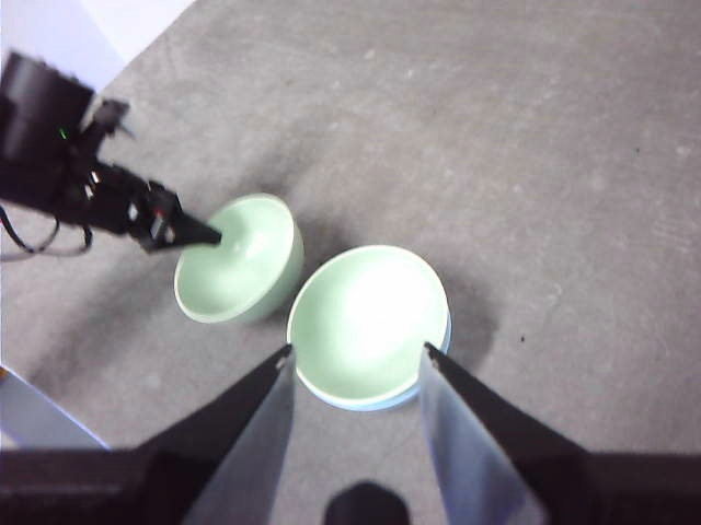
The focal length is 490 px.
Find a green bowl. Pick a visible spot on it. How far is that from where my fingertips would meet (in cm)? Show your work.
Where the fingertips would meet: at (358, 355), depth ≈ 13.4 cm
Green bowl: at (242, 278), depth ≈ 52.6 cm
Forward = object depth − fingertip depth = 52.6 − 13.4 = 39.2 cm
Right of the fingertips ≈ -12.4 cm
Down from the fingertips ≈ -0.7 cm
Distance = √(forward² + right² + down²) = √(39.2² + (-12.4)² + (-0.7)²) = 41.1 cm
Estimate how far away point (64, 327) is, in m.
0.566
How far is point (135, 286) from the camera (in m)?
0.574
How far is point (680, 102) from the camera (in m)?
0.513
